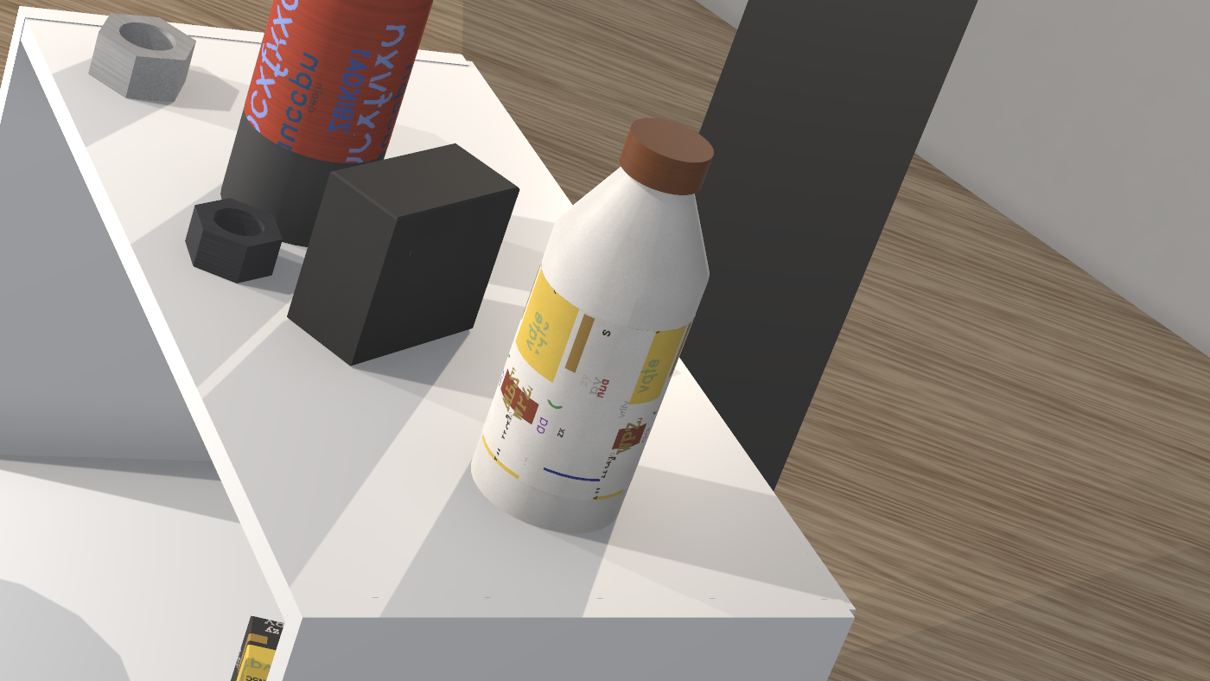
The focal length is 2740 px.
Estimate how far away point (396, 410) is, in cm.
102.1
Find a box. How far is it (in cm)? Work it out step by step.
Pixel: (401, 252)
Edges: (363, 361), (436, 147)
Span in the image = √((436 − 363)² + (361 − 147)²) = 226 px
True span ≈ 8.9 cm
Depth = focal length × true span ÷ span in the image = 2740 × 8.9 ÷ 226 = 107.9 cm
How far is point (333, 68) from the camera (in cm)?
106.5
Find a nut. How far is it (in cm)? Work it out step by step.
Pixel: (142, 57)
Edges: (95, 45), (188, 68)
Span in the image = √((188 − 95)² + (68 − 45)²) = 96 px
True span ≈ 4.0 cm
Depth = focal length × true span ÷ span in the image = 2740 × 4.0 ÷ 96 = 114.2 cm
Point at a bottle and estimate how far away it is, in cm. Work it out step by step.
Pixel: (599, 338)
Edges: (534, 524), (677, 123)
Span in the image = √((677 − 534)² + (524 − 123)²) = 426 px
True span ≈ 15.4 cm
Depth = focal length × true span ÷ span in the image = 2740 × 15.4 ÷ 426 = 99.1 cm
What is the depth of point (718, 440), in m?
1.077
